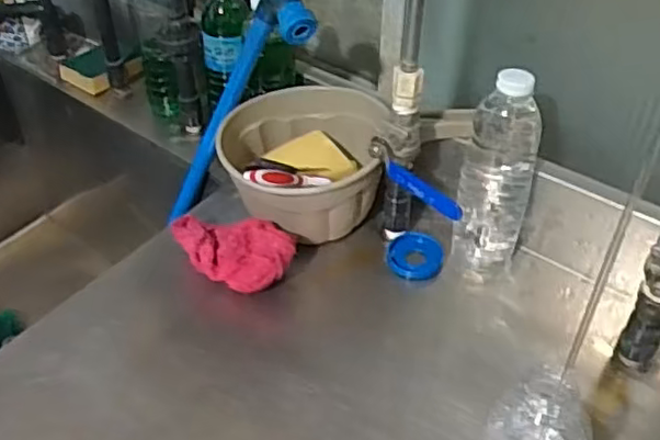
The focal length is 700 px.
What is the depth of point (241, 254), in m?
0.674
